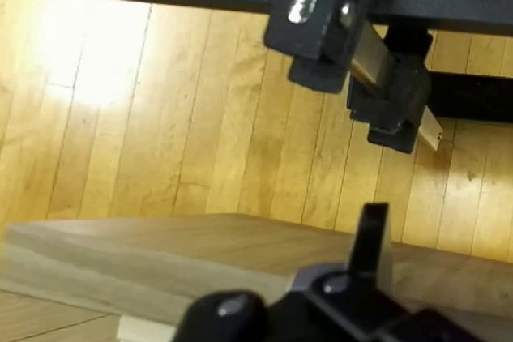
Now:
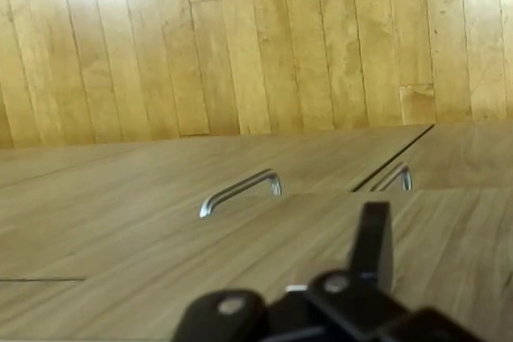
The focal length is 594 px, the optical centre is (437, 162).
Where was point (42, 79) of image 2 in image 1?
[6, 210]
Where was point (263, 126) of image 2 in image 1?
hidden
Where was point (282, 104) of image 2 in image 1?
hidden
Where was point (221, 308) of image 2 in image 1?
on the gripper
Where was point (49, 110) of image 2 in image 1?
[0, 242]
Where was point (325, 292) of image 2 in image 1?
on the gripper
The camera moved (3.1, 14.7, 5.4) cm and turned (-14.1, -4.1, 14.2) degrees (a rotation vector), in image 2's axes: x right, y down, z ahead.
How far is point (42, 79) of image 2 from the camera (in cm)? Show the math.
Same point in image 1: (6, 210)
Lens distortion: small
With the camera's turn undone = (6, 210) rotated by (14.1, 4.1, -14.2) degrees = (77, 160)
Disparity in y = 160 - 79 = 81 px
Pixels from centre = 160 - 162 = -2 px
Depth = (focal length * move down - pixels from centre * move ahead) / disparity = (594 * 14.7 - (-2) * 5.4) / 81 = (8731.8 - (-10.8)) / 81 = 8742.6 / 81 = 107.9 cm
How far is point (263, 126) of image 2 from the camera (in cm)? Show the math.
Same point in image 1: hidden, so can't triangulate
Estimated depth: about 101.6 cm
